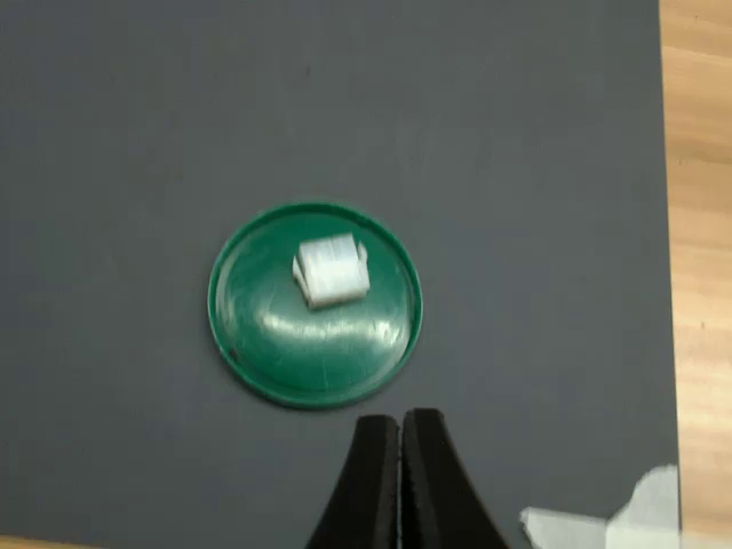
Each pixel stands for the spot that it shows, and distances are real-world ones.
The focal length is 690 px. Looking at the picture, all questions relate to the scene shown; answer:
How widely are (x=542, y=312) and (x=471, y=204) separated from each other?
0.06 meters

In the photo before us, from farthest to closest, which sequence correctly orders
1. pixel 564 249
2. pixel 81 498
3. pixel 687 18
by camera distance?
1. pixel 687 18
2. pixel 564 249
3. pixel 81 498

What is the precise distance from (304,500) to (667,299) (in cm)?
17.8

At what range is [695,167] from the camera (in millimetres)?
335

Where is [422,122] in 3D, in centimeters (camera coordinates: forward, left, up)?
(32.7, -2.6, 7.1)

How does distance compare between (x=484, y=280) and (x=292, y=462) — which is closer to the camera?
(x=292, y=462)

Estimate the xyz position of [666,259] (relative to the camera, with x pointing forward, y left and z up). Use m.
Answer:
(0.315, -0.135, 0.007)

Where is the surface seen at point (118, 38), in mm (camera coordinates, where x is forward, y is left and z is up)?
(325, 115, 109)

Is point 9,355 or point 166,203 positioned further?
point 166,203

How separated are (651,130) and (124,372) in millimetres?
264

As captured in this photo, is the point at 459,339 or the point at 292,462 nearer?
the point at 292,462

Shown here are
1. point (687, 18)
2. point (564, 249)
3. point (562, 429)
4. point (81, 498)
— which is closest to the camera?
point (81, 498)

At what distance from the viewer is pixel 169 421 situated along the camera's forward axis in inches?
10.52

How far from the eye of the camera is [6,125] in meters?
0.30

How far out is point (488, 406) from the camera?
283mm

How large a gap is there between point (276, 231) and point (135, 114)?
8.4cm

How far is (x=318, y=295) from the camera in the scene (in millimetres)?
284

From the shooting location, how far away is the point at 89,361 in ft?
0.89

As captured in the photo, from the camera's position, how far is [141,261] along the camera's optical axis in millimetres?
288

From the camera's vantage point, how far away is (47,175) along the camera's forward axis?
0.30 meters

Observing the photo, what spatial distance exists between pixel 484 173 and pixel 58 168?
18.7 cm

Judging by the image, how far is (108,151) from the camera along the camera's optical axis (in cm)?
30.4

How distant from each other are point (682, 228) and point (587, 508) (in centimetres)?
13.6
